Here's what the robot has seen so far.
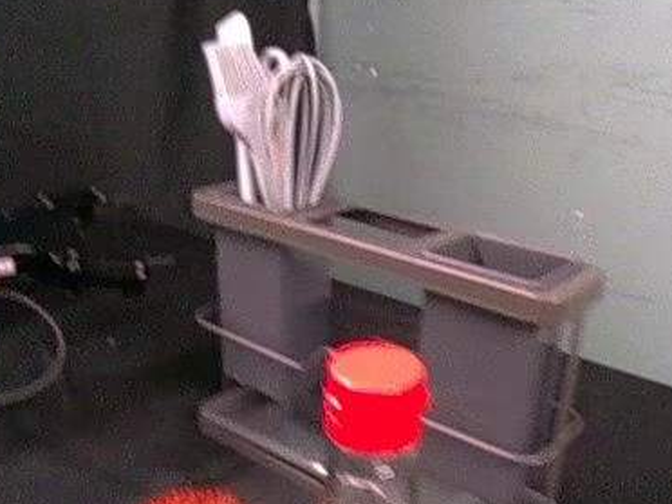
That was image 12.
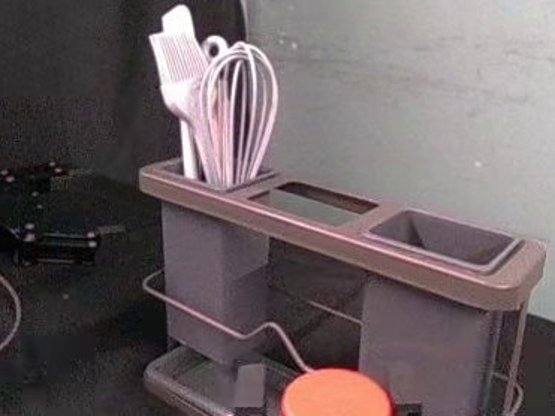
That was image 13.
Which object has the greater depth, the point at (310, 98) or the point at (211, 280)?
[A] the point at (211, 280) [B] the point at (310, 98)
[B] the point at (310, 98)
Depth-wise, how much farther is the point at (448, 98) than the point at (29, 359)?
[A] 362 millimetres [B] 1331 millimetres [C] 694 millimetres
[A] 362 millimetres
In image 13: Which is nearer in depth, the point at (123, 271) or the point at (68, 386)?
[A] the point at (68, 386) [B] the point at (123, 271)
[A] the point at (68, 386)
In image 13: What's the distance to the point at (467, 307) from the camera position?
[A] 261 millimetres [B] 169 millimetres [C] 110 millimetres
[A] 261 millimetres
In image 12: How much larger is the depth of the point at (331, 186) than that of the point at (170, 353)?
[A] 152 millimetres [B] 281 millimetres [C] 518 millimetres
[C] 518 millimetres
